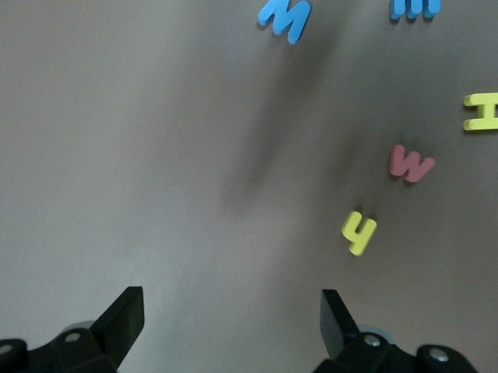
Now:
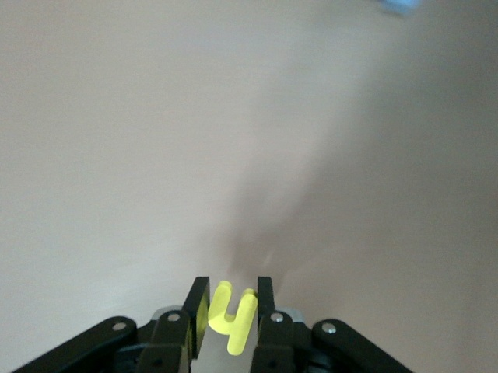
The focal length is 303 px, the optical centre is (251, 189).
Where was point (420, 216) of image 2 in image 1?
[328, 184]
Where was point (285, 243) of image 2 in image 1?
[238, 216]
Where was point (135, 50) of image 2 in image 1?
[112, 97]
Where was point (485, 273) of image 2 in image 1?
[378, 216]
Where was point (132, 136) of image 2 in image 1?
[120, 157]
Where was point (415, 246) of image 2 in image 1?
[327, 205]
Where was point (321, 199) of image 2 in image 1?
[258, 182]
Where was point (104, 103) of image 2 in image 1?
[96, 137]
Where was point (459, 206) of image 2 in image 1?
[354, 173]
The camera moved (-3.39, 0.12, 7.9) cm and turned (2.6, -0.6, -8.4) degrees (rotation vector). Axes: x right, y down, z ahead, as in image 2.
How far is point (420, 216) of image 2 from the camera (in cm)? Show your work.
In image 1: (328, 184)
Lens distortion: small
Corrected for the turn = (328, 184) rotated by (-2.6, 0.6, 8.4) degrees = (330, 209)
Shift in x = 330 − 420 = -90 px
Pixels from centre = 330 − 251 = 79 px
Depth = (focal length × move right − pixels from centre × move ahead) / shift = (303 × (-3.39) − 79 × 7.9) / (-90) = (-1027.17 − 624.1) / (-90) = -1651.27 / (-90) = 18.3 cm
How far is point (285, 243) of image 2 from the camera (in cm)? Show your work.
In image 1: (238, 216)
Lens distortion: small
Corrected for the turn = (238, 216) rotated by (-2.6, 0.6, 8.4) degrees = (236, 228)
Shift in x = 236 − 285 = -49 px
Pixels from centre = 236 − 251 = -15 px
Depth = (focal length × move right − pixels from centre × move ahead) / shift = (303 × (-3.39) − (-15) × 7.9) / (-49) = (-1027.17 − (-118.5)) / (-49) = -908.67 / (-49) = 18.5 cm
